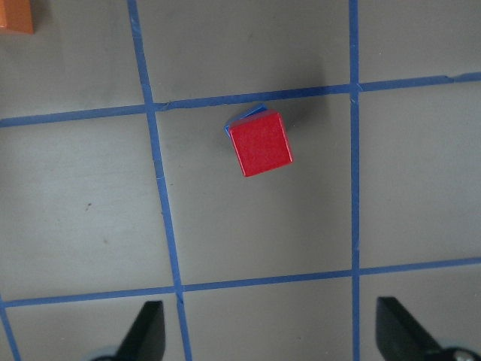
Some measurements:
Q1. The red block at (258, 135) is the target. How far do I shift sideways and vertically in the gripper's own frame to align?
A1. Right: 2mm; up: 80mm.

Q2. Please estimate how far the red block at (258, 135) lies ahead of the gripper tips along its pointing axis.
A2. Approximately 168mm.

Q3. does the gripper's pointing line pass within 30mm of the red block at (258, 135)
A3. No.

